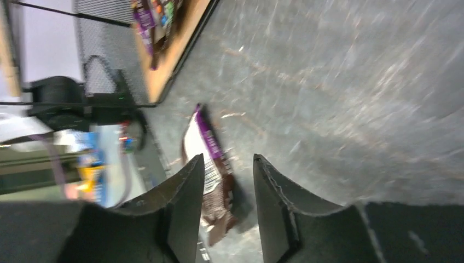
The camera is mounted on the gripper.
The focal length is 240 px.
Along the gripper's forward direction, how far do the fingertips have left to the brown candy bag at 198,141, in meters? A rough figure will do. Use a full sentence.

The remaining forward travel before the fingers are even with the brown candy bag at 198,141 is 0.08 m.

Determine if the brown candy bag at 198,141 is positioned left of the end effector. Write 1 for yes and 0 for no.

1

